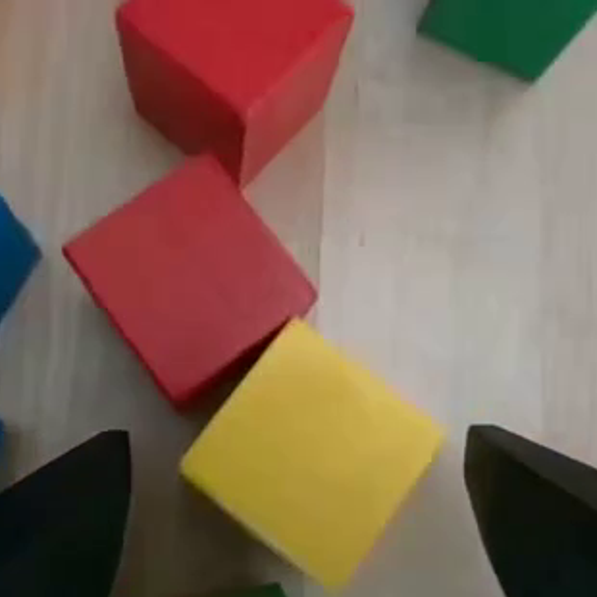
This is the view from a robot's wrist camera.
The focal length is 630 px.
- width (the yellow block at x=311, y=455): 2.9 cm
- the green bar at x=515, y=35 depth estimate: 12.7 cm
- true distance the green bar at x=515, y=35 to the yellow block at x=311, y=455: 9.9 cm
